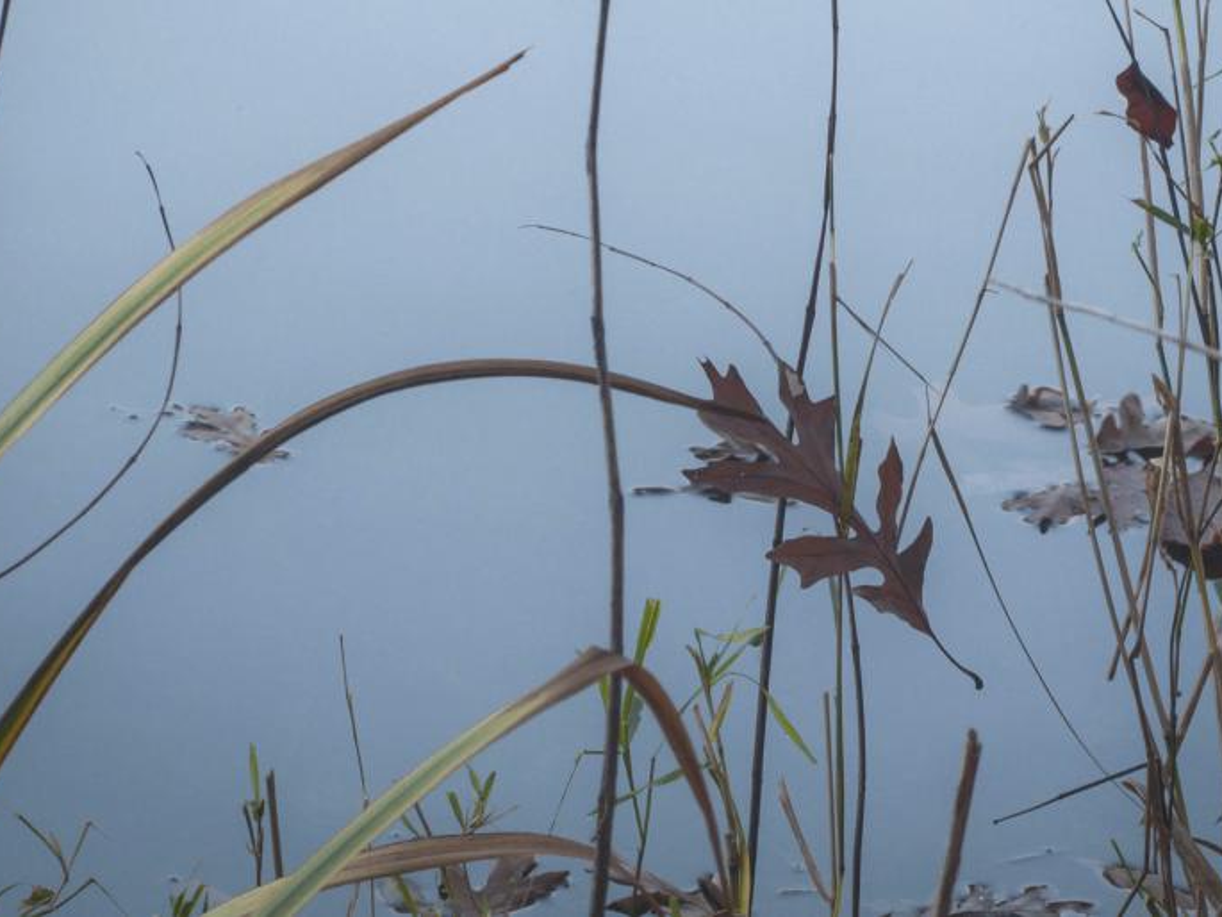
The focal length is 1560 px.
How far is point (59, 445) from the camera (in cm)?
107.7
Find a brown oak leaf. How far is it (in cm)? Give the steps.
Location: (817, 491)
Endpoints: (703, 366), (928, 634)
Size in pixels = √((928 - 703)² + (634 - 366)²) = 350 px
True size ≈ 16.3 cm
Depth = focal length × true size / size in pixels = 1560 × 16.3 / 350 = 72.7 cm
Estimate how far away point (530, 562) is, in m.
1.09
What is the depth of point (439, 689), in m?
1.06
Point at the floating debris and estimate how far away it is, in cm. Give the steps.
Location: (223, 429)
Endpoints: (168, 411), (289, 454)
Size in pixels = √((289 - 168)² + (454 - 411)²) = 128 px
True size ≈ 8.9 cm
Depth = focal length × true size / size in pixels = 1560 × 8.9 / 128 = 108.5 cm
